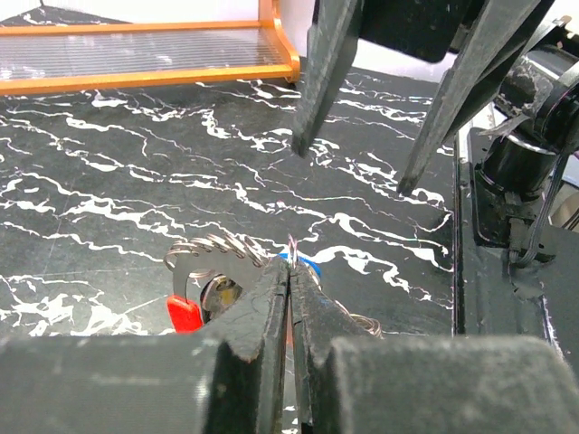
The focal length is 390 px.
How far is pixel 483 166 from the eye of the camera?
40.2 centimetres

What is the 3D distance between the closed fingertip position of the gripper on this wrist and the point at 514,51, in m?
0.126

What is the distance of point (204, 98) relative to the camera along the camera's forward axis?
495 millimetres

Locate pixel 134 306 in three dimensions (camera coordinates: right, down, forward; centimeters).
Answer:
(-11.0, 6.3, 27.9)

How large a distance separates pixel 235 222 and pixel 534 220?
27.4 cm

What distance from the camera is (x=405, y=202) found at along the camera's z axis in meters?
0.380

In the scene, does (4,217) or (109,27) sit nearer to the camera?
(4,217)

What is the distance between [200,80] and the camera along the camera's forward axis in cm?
49.5

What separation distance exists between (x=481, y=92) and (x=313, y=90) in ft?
0.260

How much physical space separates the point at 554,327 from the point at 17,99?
59.0cm

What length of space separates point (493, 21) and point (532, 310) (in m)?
0.264

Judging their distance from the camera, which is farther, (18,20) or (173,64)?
(18,20)

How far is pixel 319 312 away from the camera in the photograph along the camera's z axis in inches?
3.59

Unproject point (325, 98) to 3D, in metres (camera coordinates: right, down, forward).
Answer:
(0.012, -0.039, 0.128)

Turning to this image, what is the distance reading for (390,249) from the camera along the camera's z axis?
336 millimetres

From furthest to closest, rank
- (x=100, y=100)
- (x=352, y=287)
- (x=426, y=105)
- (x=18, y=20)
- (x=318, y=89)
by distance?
(x=18, y=20)
(x=426, y=105)
(x=100, y=100)
(x=352, y=287)
(x=318, y=89)

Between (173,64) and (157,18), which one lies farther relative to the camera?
(157,18)

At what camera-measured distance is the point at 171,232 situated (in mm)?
330

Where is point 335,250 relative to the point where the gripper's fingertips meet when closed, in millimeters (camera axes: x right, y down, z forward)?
(39, 9, 181)

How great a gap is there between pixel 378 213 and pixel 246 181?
131 millimetres

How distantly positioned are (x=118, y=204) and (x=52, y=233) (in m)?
0.056

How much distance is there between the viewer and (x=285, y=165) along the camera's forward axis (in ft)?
1.341

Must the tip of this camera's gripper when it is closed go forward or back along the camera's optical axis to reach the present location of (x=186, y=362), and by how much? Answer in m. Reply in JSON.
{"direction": "back", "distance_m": 0.117}

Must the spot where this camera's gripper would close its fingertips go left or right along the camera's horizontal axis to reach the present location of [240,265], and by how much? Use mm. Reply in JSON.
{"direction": "left", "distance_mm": 19}

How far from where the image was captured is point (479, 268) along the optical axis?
0.330 m

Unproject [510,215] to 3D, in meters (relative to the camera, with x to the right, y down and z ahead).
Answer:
(0.208, -0.001, 0.362)

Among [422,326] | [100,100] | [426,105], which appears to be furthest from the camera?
[426,105]
